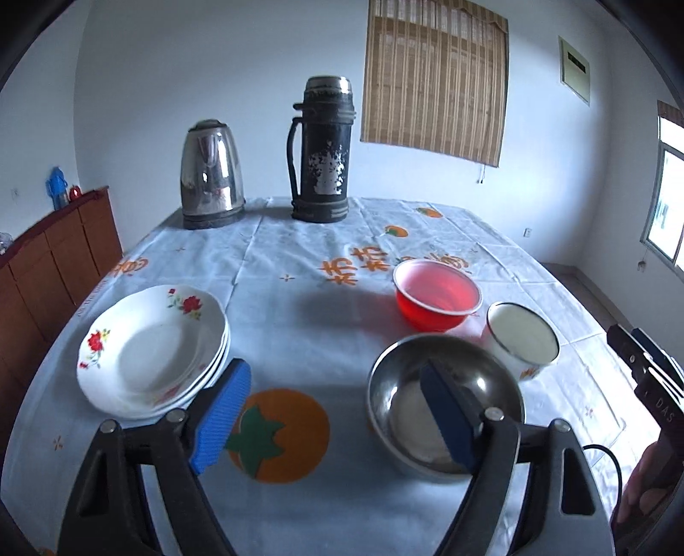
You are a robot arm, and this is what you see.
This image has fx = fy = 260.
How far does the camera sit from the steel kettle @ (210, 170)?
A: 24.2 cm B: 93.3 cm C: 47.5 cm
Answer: C
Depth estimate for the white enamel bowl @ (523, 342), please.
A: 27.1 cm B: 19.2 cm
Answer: A
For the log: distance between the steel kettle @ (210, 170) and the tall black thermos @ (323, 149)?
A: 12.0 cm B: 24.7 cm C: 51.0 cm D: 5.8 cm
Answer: B
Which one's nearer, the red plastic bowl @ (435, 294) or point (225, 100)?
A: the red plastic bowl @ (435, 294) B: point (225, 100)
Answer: A
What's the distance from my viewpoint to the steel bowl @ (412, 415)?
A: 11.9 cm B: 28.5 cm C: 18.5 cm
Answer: C
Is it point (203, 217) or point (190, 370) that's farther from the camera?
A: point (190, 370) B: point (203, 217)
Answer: B
